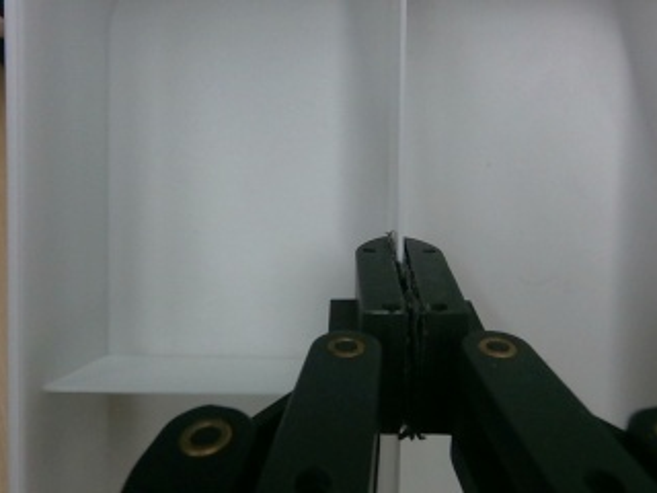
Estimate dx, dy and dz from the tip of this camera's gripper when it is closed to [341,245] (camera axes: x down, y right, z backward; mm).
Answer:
(-7, -11, -61)

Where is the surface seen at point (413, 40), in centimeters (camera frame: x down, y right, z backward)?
(-8.2, 3.4, -17.5)

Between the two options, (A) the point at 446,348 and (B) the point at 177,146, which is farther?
(B) the point at 177,146

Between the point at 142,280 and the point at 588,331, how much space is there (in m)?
0.173

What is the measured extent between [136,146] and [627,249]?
19.6 centimetres

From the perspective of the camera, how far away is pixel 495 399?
62 millimetres

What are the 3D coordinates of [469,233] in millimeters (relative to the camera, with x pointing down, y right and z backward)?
(-5, 55, -170)

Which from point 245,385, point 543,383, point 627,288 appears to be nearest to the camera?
point 543,383

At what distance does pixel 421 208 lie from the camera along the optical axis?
171 mm

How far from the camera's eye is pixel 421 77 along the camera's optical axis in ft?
0.572

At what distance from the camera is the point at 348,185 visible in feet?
0.570

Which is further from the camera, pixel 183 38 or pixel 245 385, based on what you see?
pixel 183 38

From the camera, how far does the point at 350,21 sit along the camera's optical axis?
0.581 ft

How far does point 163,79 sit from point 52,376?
11.4cm

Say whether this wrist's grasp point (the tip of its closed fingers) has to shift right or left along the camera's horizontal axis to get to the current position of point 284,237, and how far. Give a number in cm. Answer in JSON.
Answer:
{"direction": "left", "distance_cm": 3.3}

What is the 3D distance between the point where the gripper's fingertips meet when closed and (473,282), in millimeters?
70

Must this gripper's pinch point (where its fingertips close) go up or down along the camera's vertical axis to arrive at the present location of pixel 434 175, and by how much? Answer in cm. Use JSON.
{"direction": "up", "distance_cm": 3.4}

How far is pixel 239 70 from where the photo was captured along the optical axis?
0.179 metres

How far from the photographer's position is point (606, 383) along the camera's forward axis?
165 mm

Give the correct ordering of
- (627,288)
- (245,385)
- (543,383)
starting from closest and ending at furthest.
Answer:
(543,383) < (245,385) < (627,288)

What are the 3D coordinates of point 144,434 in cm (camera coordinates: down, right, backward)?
(7.1, -6.9, -17.1)

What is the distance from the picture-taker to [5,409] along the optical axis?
280 millimetres

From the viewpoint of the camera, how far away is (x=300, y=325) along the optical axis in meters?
0.171

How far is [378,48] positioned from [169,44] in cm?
8.3

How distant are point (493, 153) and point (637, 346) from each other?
9.3 cm

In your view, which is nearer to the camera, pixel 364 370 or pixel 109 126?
pixel 364 370
